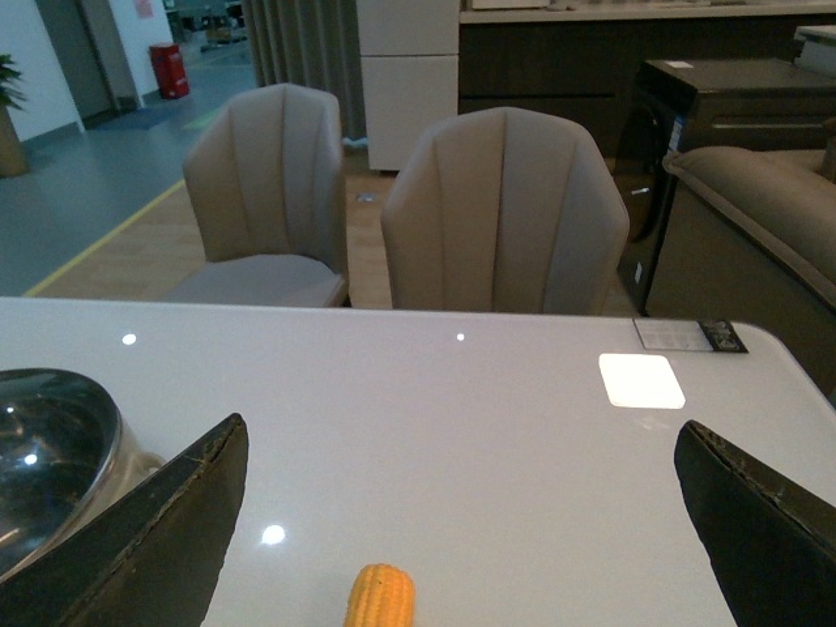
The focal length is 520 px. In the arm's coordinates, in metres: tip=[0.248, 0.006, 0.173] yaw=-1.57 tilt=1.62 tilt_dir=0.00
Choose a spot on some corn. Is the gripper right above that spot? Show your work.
Corn: pixel (382, 601)
Spot straight below the gripper: below the image
Gap right in the image ≈ -0.042 m
Gap up in the image ≈ 0.152 m
Image right, in the arm's axes = (cos(yaw), sin(yaw)) = (cos(-1.57), sin(-1.57)) = (0.001, -1.000)
Image up, in the arm's axes = (-sin(yaw), cos(yaw)) = (1.000, 0.001)
Move = gap right × image right + gap up × image up = -0.042 × (0.001, -1.000) + 0.152 × (1.000, 0.001) = (0.152, 0.042) m
Goal = tip + move = (0.248, 0.006) + (0.152, 0.042) = (0.400, 0.048) m
Length of the move = √(0.152² + 0.042²) = 0.158 m
Lined up (within 0.02 m)? 0.158 ≥ 0.02, so no
